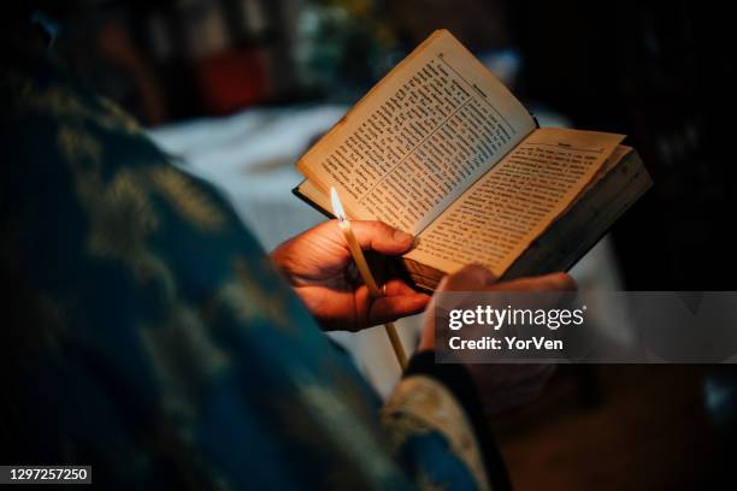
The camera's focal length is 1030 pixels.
The open book at (x=471, y=170) width? Answer: ~20 centimeters.
What distance separates the open book at (x=471, y=170) from the camera? Answer: ~67 centimeters.
